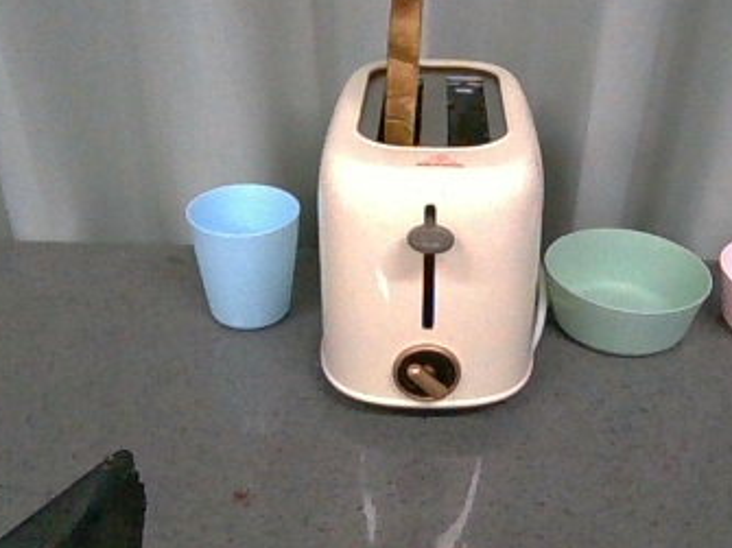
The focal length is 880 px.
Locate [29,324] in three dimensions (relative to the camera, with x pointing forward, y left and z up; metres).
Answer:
(0.637, 0.240, -0.036)

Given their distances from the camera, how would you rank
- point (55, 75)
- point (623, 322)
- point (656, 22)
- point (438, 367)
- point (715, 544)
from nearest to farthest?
point (715, 544) < point (438, 367) < point (623, 322) < point (656, 22) < point (55, 75)

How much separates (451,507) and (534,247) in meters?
0.155

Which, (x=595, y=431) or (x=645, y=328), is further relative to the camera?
(x=645, y=328)

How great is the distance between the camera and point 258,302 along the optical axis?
615 millimetres

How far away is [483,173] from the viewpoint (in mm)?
471

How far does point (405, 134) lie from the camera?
523 mm

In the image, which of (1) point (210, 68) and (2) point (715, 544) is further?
(1) point (210, 68)

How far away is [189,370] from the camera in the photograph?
0.588 metres

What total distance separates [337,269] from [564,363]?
18.8 cm

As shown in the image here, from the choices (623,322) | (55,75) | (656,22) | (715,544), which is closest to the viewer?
(715,544)

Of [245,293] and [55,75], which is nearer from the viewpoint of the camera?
[245,293]

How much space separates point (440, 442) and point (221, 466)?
130 mm

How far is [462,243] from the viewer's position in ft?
1.553

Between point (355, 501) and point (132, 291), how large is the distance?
0.916ft

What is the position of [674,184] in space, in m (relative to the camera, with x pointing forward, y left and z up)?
(0.707, -0.254, 0.074)

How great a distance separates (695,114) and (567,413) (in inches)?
10.99

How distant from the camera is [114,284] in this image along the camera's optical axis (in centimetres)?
68.4

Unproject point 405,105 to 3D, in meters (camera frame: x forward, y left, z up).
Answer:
(0.522, -0.024, 0.100)

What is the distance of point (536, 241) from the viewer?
50.1 cm

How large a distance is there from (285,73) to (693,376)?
37.9 cm

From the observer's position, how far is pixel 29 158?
0.697 metres

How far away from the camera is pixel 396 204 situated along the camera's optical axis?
46.9cm
